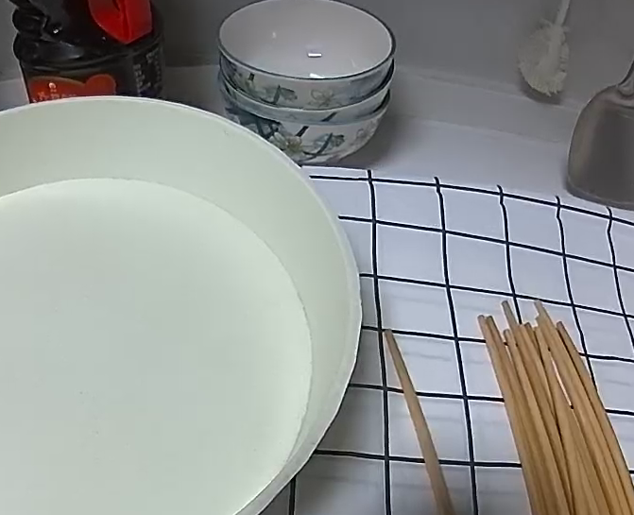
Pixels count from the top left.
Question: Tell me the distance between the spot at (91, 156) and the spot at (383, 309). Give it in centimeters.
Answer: 20.0 centimetres

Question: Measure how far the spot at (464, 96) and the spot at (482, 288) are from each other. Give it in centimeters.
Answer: 20.3 centimetres

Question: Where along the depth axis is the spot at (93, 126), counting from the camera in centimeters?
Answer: 32.9 centimetres

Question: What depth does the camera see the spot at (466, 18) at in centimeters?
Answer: 44.1 centimetres

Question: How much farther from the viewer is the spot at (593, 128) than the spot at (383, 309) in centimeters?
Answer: 7.7 centimetres

